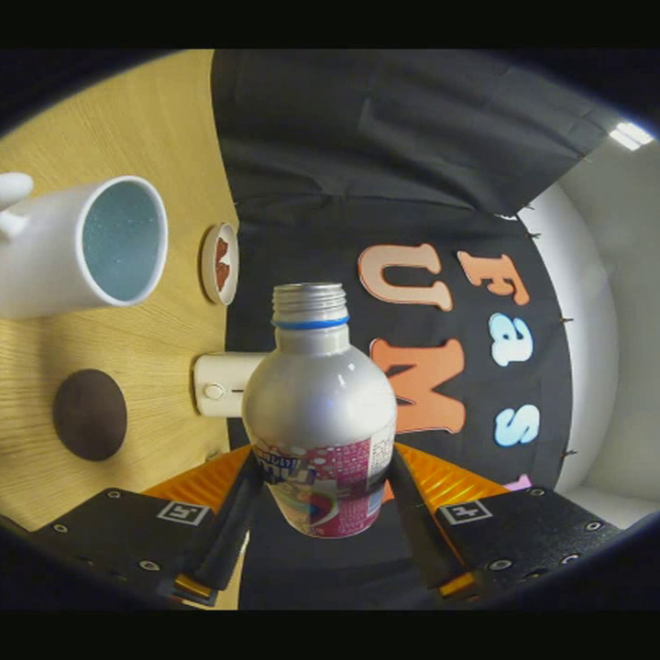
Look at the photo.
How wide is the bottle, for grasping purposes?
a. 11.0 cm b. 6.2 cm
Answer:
b
